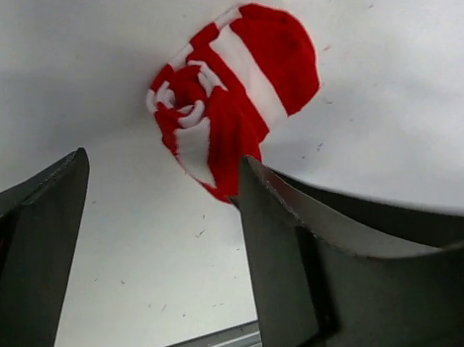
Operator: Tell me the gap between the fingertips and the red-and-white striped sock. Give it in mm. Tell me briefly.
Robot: About 71 millimeters straight-line.
